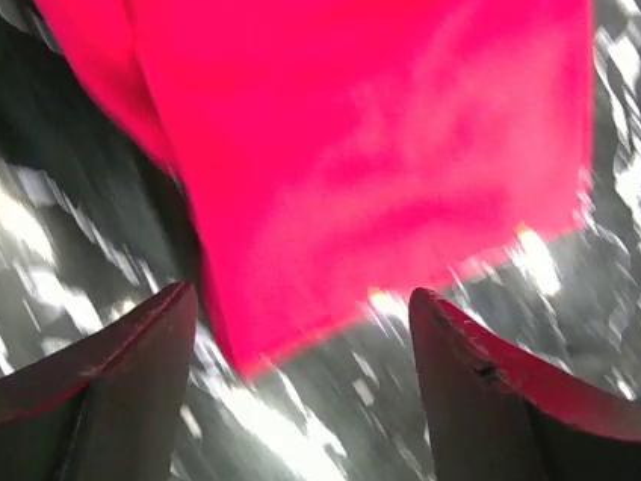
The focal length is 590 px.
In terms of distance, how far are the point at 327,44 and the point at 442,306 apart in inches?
4.22

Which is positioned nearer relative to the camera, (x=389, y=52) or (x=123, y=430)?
(x=123, y=430)

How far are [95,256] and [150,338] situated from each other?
4.49 inches

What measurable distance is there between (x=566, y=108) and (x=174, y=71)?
0.17 meters

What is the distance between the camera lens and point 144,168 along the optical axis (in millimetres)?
205

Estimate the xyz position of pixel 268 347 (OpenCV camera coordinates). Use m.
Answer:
(-0.021, 0.042, 0.237)

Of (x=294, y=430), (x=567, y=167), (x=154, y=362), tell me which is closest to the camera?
(x=154, y=362)

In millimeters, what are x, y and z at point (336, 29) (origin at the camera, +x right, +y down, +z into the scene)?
(5, -70, 194)

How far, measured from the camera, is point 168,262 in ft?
0.74

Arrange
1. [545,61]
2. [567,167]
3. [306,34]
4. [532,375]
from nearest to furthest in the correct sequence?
[532,375] < [306,34] < [545,61] < [567,167]

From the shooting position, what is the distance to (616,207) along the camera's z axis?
33.6cm

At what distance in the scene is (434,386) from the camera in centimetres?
12.5

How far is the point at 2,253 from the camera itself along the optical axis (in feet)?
0.64

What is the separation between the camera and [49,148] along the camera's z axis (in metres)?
0.19

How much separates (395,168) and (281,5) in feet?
0.24

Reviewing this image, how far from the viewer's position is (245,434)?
0.28m

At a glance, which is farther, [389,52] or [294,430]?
[294,430]

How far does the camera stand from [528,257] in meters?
0.32

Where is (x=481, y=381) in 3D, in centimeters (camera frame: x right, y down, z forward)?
(2.5, 2.2, 9.1)

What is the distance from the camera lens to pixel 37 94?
7.06 inches

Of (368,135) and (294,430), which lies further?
(294,430)

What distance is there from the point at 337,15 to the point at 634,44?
0.18 m

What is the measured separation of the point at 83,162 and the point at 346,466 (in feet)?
0.72
